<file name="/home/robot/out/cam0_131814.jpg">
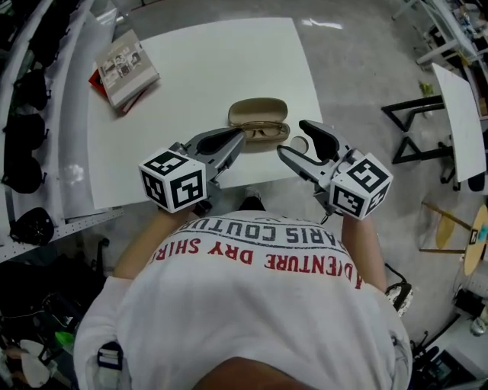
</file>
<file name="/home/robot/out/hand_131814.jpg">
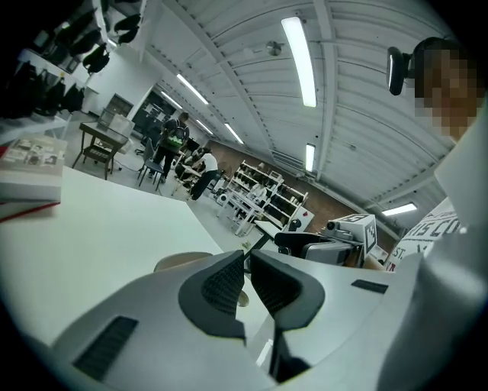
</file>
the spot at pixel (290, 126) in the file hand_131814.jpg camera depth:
8.3 feet
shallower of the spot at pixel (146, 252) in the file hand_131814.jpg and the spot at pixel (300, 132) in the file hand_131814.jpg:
The spot at pixel (146, 252) in the file hand_131814.jpg
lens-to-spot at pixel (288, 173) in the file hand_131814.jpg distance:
14.0 feet
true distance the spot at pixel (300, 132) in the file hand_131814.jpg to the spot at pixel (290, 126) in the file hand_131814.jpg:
0.9 feet
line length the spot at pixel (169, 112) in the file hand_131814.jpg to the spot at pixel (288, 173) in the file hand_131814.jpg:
19.4 feet
